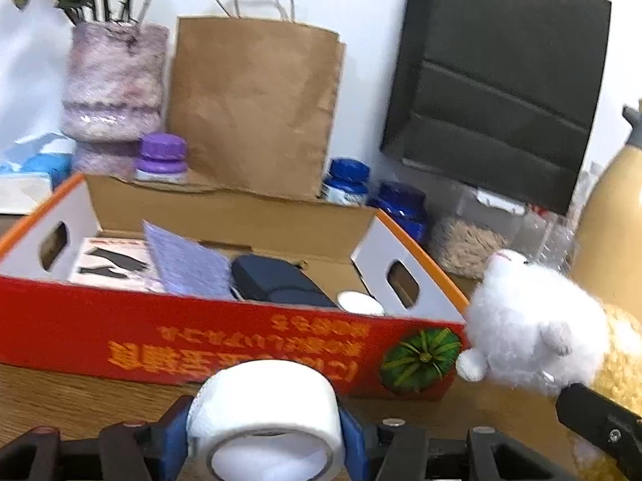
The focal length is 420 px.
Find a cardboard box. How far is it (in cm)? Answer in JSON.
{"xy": [45, 322], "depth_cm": 21.6}
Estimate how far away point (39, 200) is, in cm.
43.8
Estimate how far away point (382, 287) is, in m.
0.389
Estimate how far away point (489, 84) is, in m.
0.379
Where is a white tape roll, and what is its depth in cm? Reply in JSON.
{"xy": [263, 422], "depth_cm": 11.4}
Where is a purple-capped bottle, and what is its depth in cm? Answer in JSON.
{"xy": [162, 154], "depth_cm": 43.4}
